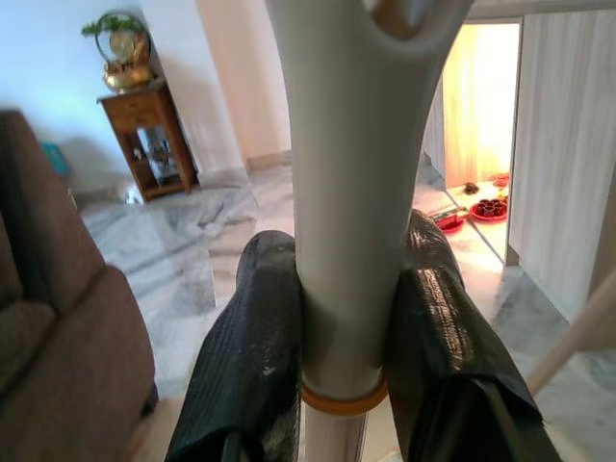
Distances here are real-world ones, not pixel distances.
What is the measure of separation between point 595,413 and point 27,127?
131.6 cm

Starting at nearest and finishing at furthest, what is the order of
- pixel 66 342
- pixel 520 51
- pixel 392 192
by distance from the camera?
1. pixel 392 192
2. pixel 66 342
3. pixel 520 51

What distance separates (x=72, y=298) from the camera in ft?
2.604

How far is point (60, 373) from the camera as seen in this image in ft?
2.455

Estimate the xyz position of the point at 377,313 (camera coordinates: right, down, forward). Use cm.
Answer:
(1.3, 1.6, 7.6)

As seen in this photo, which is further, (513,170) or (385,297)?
(513,170)

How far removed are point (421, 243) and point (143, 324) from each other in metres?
0.994

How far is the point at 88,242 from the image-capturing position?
0.847m

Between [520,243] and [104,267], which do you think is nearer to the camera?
[104,267]

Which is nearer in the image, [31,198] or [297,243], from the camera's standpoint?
[297,243]

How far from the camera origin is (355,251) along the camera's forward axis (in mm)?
67

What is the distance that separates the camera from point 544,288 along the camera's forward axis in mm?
1116

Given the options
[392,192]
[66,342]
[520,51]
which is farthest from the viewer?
[520,51]

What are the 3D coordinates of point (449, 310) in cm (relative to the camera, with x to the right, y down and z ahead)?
(2.3, 1.3, 6.5)

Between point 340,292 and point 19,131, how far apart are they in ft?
3.056

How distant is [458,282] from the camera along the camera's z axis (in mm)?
81

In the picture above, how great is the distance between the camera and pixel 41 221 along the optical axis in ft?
2.539

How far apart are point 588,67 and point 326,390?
36.80 inches

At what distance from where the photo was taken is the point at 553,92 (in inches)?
34.80

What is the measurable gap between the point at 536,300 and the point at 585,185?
43.9cm

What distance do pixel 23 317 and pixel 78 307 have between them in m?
0.091

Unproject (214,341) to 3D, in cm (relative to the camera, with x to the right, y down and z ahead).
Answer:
(-1.6, 1.9, 6.5)

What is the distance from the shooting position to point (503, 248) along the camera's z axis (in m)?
1.349
